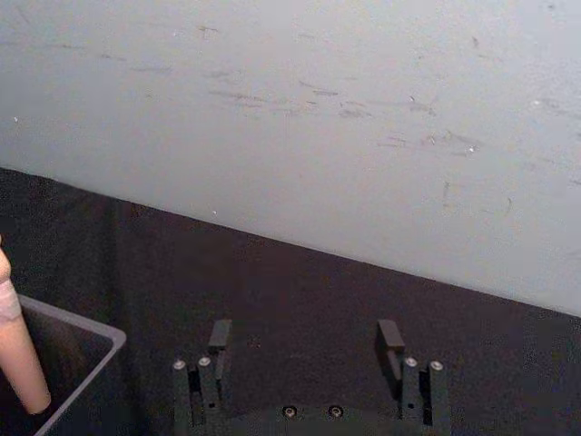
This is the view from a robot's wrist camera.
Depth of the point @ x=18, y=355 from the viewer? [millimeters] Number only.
147
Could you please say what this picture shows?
It shows a black gripper with two open fingers over a dark surface, with a scuffed grey wall ahead and part of a dark bin on the left.
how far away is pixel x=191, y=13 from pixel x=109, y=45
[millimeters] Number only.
107
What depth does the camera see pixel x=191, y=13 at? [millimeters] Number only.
349
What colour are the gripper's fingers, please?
The gripper's fingers are black.
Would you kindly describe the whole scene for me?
A scuffed, pale grey surface fills the upper part of the view, and black material covers the area below it. At the lower left, part of a dark open container is visible with a tan, rounded, elongated object in it. Two black gripper fingers stand apart at the bottom, with nothing held between them.
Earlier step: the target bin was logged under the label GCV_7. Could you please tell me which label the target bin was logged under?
GCV_7
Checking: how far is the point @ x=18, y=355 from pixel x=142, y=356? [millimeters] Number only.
139
